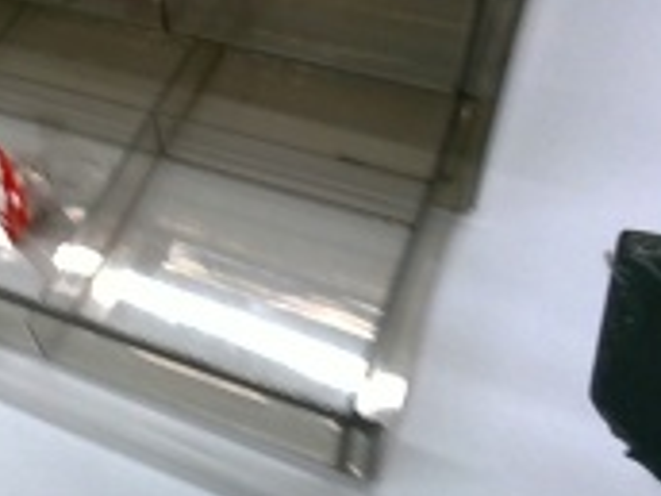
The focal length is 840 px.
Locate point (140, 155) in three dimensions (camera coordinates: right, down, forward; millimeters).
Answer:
(-52, -25, 224)

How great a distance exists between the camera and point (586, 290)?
210 millimetres

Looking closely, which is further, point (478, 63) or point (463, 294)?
point (463, 294)

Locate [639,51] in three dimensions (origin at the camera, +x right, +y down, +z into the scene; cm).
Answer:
(8.6, -5.6, 25.8)

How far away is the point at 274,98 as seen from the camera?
0.783 ft

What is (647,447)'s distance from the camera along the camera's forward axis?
95 millimetres

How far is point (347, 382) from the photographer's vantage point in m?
0.192

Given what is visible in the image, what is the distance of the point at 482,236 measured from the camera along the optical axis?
21.8 cm

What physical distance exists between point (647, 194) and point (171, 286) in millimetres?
121

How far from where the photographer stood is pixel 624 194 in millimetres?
227

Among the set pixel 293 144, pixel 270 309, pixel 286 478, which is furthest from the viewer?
pixel 293 144

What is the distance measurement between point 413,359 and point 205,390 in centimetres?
5.2

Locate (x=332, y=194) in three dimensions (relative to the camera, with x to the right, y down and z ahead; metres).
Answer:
(0.000, -0.014, 0.220)

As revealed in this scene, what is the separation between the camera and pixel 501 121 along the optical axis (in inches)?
9.46

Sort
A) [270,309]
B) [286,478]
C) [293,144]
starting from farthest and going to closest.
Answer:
[293,144] → [270,309] → [286,478]

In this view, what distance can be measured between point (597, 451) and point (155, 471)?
91mm

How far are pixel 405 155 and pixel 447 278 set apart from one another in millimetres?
38

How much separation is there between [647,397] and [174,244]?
0.446 ft

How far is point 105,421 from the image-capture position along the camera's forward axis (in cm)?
18.3

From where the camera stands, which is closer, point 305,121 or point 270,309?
point 270,309

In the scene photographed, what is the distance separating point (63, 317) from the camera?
0.164 meters

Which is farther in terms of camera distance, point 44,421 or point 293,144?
point 293,144

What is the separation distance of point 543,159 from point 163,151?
0.328 ft
